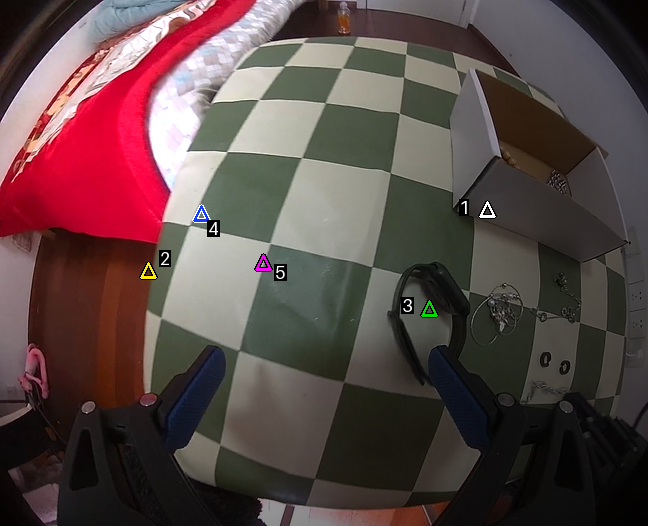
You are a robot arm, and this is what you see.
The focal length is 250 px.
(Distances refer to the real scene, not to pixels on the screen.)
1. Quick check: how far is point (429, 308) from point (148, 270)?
about 833 mm
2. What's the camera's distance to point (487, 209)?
about 158 mm
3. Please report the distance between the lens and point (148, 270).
about 672 mm
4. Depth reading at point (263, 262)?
about 177 mm
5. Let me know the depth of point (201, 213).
about 191 mm
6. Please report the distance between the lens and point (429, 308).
about 163 mm
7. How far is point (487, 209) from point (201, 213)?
about 234 mm
